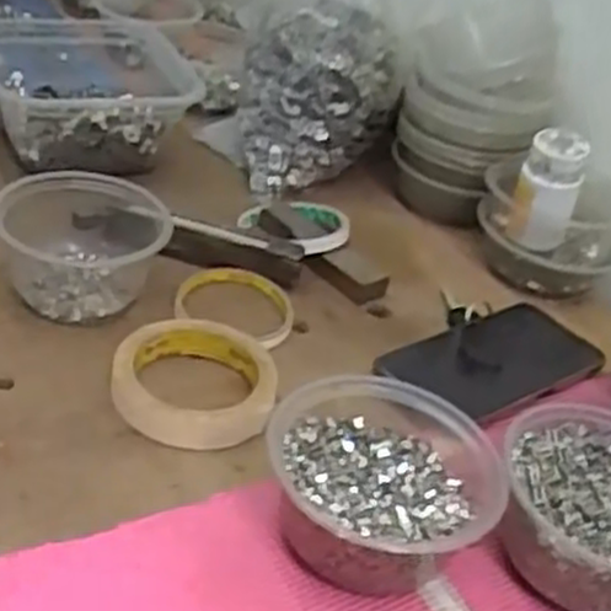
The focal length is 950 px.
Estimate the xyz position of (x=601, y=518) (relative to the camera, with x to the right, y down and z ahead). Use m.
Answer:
(0.146, 0.105, 0.481)

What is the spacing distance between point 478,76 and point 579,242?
15.0 cm

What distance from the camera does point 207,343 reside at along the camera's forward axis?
60.1 cm

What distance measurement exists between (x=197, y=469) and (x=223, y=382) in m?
0.084

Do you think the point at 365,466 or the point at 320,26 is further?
the point at 320,26

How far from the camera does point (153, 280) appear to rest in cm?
65.0

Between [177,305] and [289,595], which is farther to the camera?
[177,305]

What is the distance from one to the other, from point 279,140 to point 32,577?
459 mm

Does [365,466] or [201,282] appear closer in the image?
[365,466]

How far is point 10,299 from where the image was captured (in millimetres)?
609

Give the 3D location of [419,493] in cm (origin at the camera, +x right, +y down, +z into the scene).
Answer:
(5.8, 9.6, 49.3)

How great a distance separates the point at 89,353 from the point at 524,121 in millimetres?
397

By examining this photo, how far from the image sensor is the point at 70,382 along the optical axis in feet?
1.838

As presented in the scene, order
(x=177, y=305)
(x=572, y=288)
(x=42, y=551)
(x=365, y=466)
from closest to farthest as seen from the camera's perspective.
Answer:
(x=42, y=551) < (x=365, y=466) < (x=177, y=305) < (x=572, y=288)

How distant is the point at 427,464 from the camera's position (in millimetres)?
504

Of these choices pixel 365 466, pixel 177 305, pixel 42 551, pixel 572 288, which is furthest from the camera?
pixel 572 288

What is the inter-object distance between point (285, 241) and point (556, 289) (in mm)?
216

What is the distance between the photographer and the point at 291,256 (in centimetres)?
69.2

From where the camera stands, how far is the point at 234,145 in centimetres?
82.8

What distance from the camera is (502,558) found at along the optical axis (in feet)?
1.653

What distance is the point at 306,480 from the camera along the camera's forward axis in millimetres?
453

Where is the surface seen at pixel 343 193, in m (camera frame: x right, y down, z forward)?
(0.033, -0.097, 0.825)

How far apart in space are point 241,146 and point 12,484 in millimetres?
412
